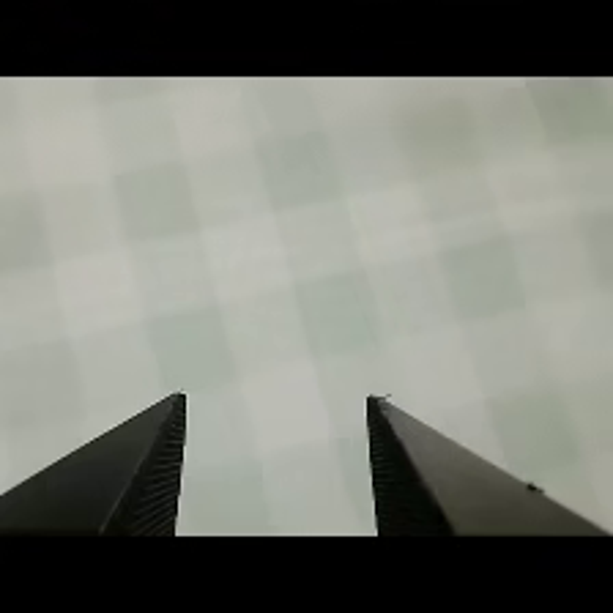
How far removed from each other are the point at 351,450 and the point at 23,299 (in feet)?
0.60

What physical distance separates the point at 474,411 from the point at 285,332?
0.10 m

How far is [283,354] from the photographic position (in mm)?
333

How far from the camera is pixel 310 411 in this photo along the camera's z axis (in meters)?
0.33

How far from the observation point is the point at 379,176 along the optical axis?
1.152ft

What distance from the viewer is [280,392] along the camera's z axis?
1.083 ft

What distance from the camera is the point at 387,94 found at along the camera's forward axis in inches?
14.09

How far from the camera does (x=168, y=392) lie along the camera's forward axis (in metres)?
0.33

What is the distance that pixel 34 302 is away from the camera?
13.08 inches

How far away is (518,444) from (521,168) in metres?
0.15

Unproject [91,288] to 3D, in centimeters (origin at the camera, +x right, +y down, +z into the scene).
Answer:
(-9.9, -1.5, 33.5)

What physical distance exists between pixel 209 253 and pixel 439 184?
12.8cm

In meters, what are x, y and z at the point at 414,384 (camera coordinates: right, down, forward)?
(0.065, 0.034, 0.333)

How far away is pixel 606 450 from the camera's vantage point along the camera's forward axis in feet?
1.08

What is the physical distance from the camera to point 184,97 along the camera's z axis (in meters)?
0.35

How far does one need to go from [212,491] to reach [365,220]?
15.9 cm

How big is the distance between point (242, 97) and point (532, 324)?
194mm

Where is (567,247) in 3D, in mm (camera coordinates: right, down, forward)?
(150, -37, 349)
